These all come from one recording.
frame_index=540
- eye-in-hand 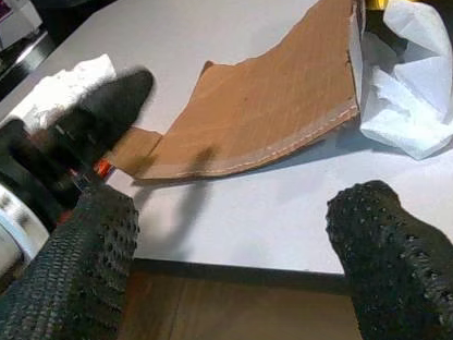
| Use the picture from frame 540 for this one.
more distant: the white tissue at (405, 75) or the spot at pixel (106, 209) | the white tissue at (405, 75) |
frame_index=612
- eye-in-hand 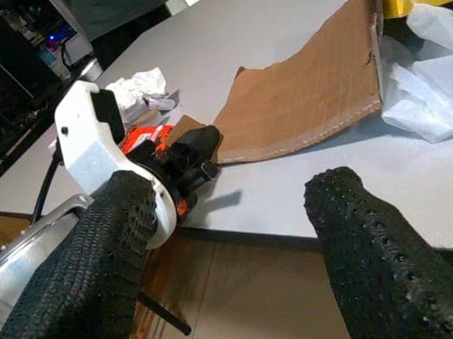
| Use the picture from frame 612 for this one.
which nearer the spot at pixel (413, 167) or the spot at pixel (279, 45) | the spot at pixel (413, 167) |
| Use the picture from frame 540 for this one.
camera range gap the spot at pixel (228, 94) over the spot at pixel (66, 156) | 133 mm |
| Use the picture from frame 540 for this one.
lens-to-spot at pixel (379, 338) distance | 81 mm |
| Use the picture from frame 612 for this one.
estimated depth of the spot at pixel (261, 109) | 298 mm |
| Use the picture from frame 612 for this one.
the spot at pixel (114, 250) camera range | 67 mm |
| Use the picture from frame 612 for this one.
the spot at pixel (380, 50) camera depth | 216 mm |
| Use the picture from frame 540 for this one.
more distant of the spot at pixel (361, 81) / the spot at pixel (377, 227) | the spot at pixel (361, 81) |
